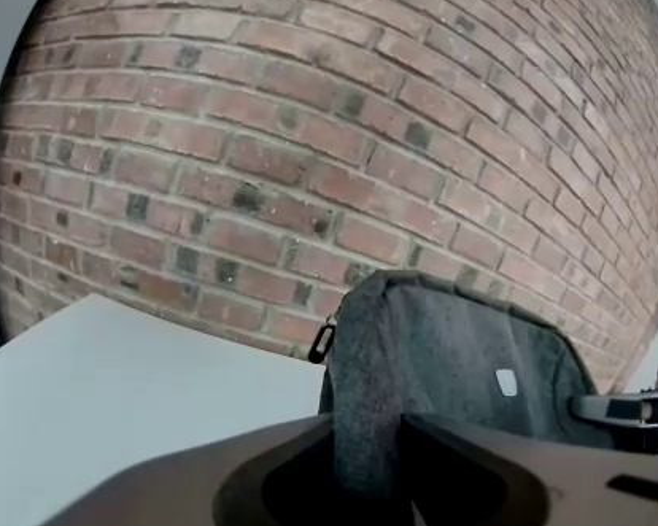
please estimate depth for the surface at [270, 83]
Use a full sentence. The surface at [270, 83] appears at a camera distance of 31.0 centimetres.
What's the range from the camera to the surface at [565, 272]? Use a full sentence. The range from the camera to the surface at [565, 272] is 39.2 centimetres.
How far back from the lens is the surface at [463, 239]? Tell me briefly. The depth of the surface at [463, 239] is 36.9 centimetres.
What depth would a depth sensor at the camera report for the surface at [207, 197]? Use a full sentence. In this image, the depth of the surface at [207, 197] is roughly 34.4 centimetres.
How far are the surface at [270, 83] and the surface at [463, 239] from each other? Use a full sentence. From the surface at [270, 83] to the surface at [463, 239] it is 38.3 centimetres.
Can you measure the surface at [565, 272] to the surface at [441, 212]? Use a full sentence. The direct distance between the surface at [565, 272] and the surface at [441, 212] works out to 37.2 centimetres.
Work out how far the surface at [577, 275] is from the surface at [355, 178]. Use a full sentence. The Euclidean distance from the surface at [577, 275] to the surface at [355, 178] measures 57.8 centimetres.
